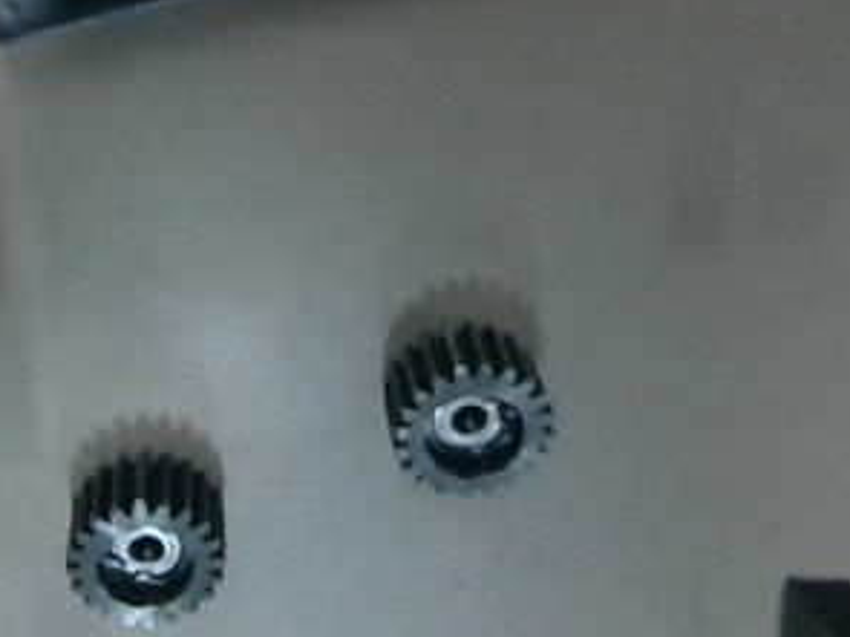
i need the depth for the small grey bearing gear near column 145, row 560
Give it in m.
0.19 meters

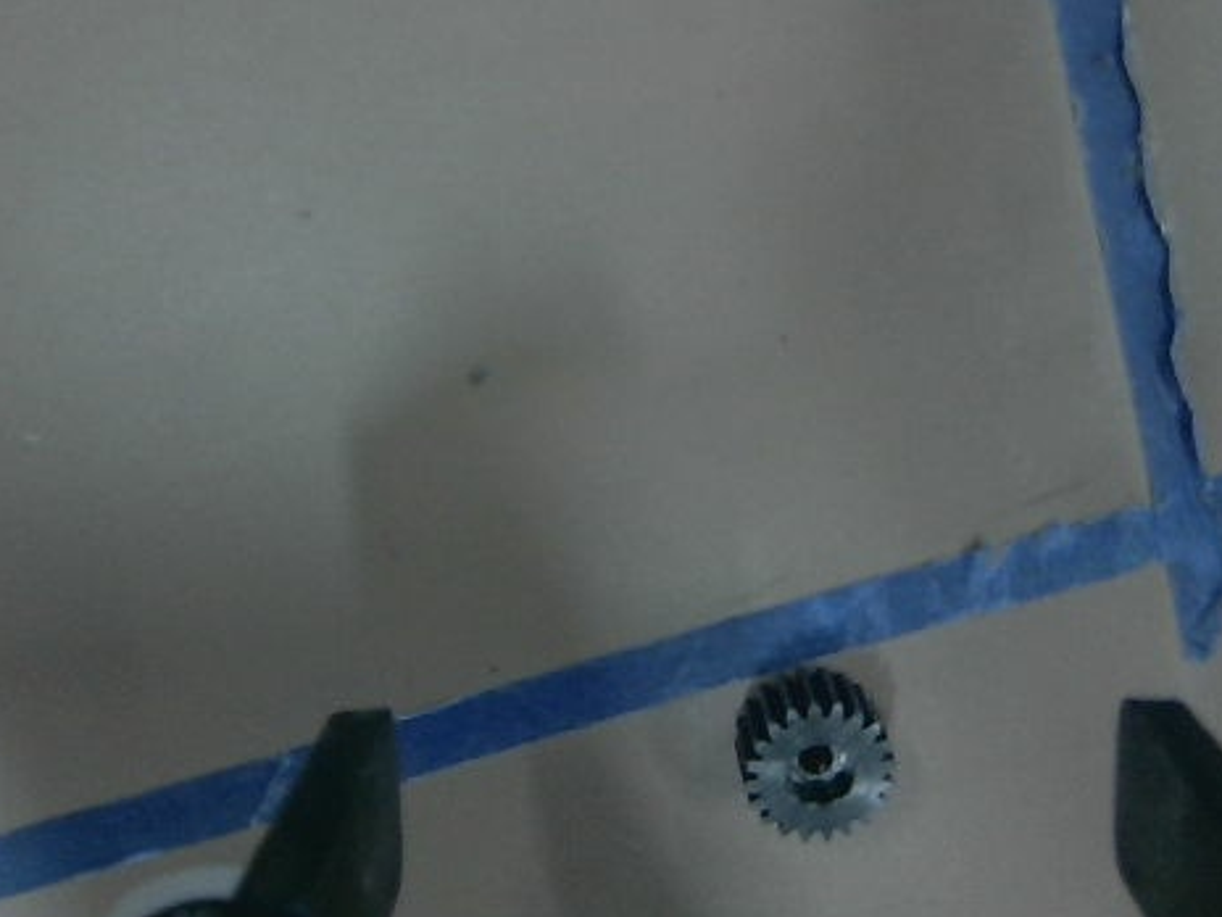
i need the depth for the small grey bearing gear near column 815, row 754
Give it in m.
0.18 meters

